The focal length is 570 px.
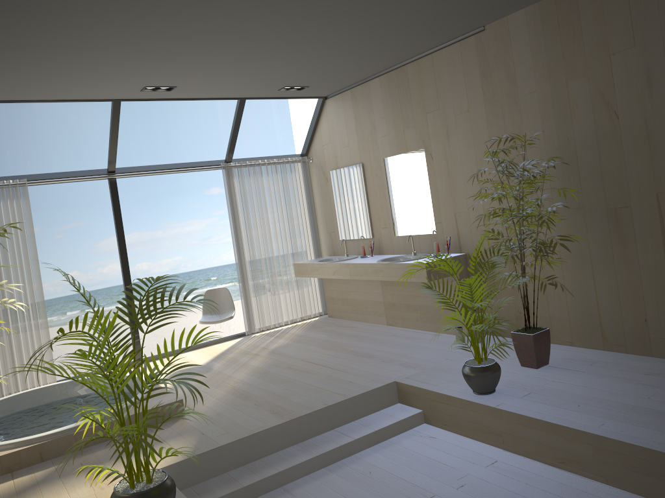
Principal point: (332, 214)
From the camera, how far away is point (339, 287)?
7.10m

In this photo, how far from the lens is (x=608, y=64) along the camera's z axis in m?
4.11

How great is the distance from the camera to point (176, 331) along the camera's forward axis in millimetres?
16484

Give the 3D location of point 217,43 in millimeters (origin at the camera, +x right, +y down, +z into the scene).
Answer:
(-878, -1309, 4381)

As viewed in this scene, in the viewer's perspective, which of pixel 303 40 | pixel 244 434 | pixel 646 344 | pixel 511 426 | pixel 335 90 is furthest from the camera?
pixel 335 90

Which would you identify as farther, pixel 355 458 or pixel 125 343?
pixel 355 458

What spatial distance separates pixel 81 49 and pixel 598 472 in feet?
13.8

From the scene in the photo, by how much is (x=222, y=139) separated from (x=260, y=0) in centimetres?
1378

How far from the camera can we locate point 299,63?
5310 millimetres

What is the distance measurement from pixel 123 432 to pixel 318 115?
5.21 metres

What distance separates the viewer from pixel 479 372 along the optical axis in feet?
12.4

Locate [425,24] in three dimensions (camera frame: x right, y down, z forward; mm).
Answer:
(759, -1547, 4685)

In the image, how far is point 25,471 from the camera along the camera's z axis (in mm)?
3649

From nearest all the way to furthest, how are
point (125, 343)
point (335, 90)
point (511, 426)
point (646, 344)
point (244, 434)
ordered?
point (125, 343)
point (511, 426)
point (244, 434)
point (646, 344)
point (335, 90)

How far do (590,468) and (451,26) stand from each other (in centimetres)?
346

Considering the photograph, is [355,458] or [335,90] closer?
[355,458]

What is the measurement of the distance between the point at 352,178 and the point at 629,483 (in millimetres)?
4450

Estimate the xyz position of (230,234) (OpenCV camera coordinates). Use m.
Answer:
(-3.04, 0.59, 17.11)

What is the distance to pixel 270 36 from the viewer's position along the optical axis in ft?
14.5

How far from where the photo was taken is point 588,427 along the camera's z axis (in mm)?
3120

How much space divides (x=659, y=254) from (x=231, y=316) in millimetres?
4056

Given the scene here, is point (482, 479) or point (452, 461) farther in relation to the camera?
point (452, 461)

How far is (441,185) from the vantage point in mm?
5626
